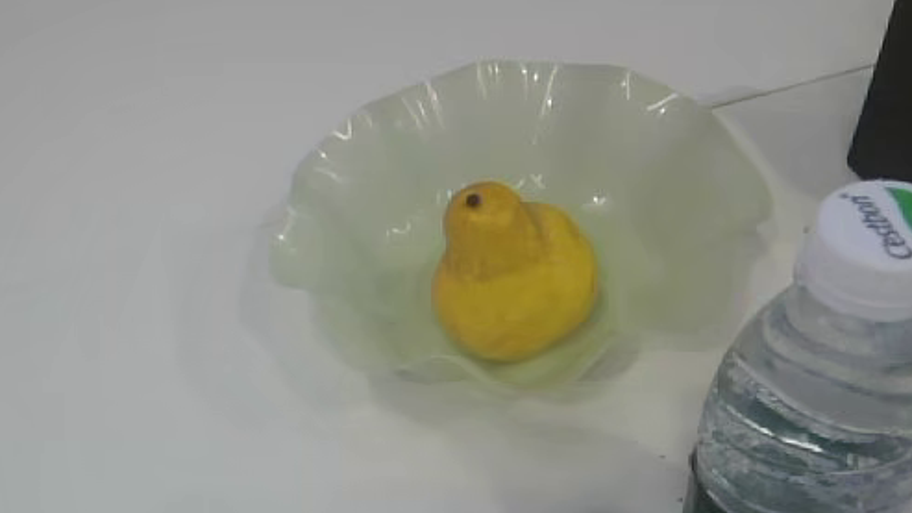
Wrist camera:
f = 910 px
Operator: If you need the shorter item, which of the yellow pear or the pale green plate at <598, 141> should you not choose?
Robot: The pale green plate
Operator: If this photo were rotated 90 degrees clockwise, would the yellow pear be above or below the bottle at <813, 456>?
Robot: Above
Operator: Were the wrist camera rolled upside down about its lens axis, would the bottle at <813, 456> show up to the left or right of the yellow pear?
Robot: Left
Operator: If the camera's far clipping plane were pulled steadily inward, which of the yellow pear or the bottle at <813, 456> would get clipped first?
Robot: The yellow pear
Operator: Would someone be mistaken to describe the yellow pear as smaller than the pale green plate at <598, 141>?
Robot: No
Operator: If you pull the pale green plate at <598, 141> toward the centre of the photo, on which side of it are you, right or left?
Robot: Left
